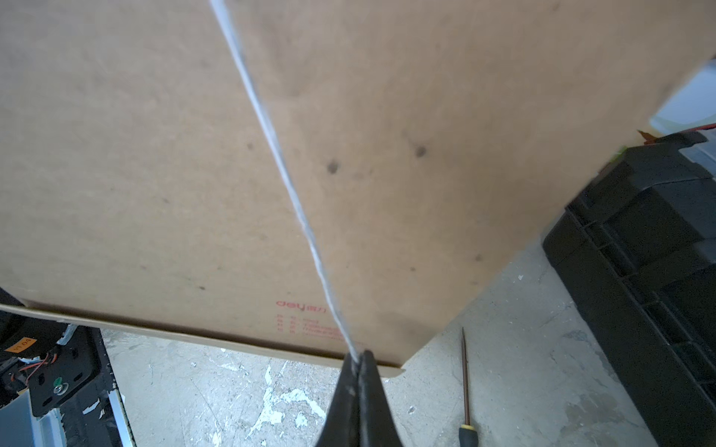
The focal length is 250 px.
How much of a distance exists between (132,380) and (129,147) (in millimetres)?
419

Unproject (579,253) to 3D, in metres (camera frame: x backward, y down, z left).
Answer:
(-0.306, 0.034, -0.273)

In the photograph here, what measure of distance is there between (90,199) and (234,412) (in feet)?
1.06

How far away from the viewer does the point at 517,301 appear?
1.129 ft

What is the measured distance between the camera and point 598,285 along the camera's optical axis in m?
0.29

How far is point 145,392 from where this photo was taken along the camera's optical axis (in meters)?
0.33

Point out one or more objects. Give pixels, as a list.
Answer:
- string (286, 185)

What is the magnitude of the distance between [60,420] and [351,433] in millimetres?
483

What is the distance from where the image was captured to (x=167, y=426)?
0.30 m

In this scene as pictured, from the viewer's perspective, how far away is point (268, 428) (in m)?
0.29

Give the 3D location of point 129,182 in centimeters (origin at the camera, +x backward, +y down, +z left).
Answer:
(-7.4, -1.1, 6.8)

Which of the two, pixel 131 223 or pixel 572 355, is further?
pixel 572 355

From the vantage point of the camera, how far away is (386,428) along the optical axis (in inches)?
2.42

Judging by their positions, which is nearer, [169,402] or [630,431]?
[630,431]

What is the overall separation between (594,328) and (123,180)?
45.1 centimetres

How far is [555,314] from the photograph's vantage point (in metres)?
0.33

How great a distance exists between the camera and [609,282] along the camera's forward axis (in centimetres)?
27.1

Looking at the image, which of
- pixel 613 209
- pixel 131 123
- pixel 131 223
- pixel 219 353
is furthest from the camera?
pixel 219 353
